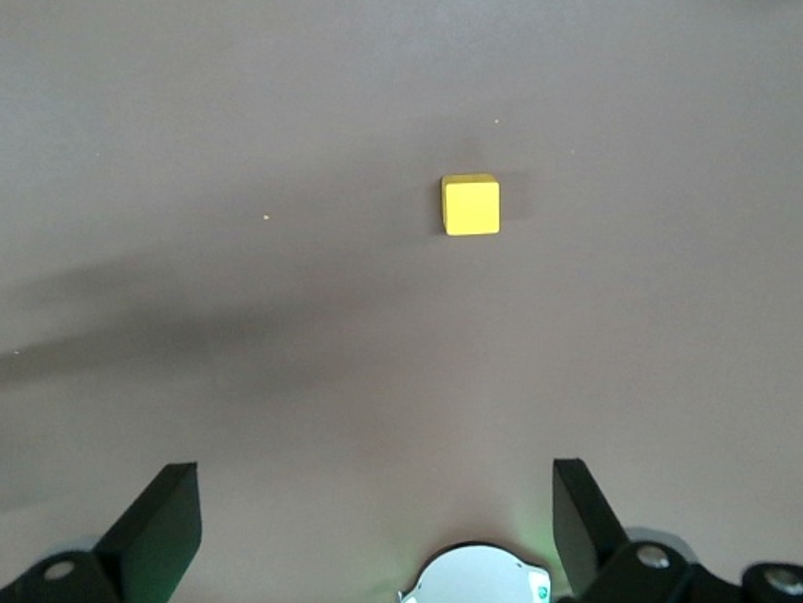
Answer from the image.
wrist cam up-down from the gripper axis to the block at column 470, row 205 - up 5.8 cm
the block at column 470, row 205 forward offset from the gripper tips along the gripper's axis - 40.1 cm
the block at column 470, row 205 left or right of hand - right
